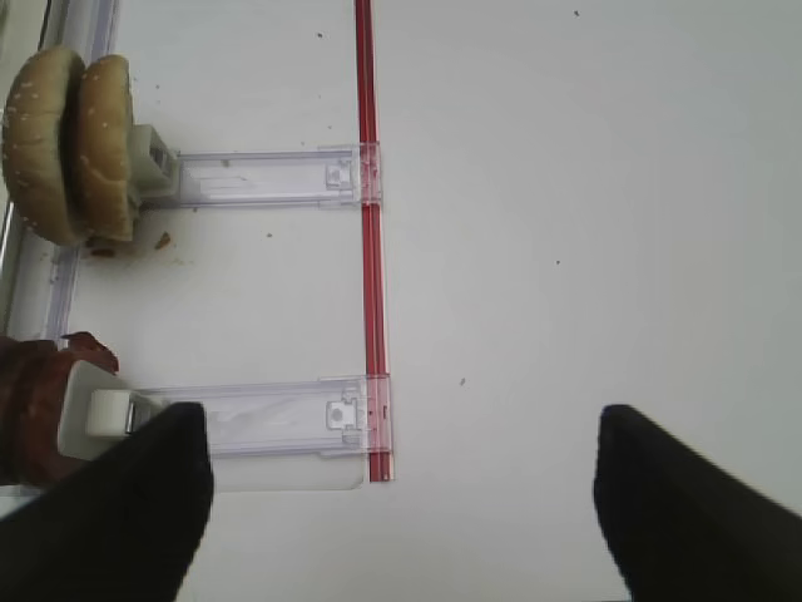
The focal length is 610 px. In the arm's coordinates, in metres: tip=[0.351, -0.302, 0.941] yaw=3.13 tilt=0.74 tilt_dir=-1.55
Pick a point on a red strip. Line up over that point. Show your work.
Red strip: at (380, 460)
Spot straight below the gripper: (410, 488)
Error right in the image ≈ -0.015 m
Error up in the image ≈ 0.013 m
Image right, in the arm's axes = (cos(yaw), sin(yaw)) = (cos(3.13), sin(3.13)) = (-1.000, 0.012)
Image up, in the arm's axes = (-sin(yaw), cos(yaw)) = (-0.012, -1.000)
Move = error right · image right + error up · image up = -0.015 · (-1.000, 0.012) + 0.013 · (-0.012, -1.000) = (0.015, -0.013) m
Goal = tip + move = (0.351, -0.302) + (0.015, -0.013) = (0.366, -0.315) m
Length of the move = √(0.015² + (-0.013)²) = 0.01985 m
Lined up before the move (within 0.02 m)? 0.01985 < 0.02, so yes
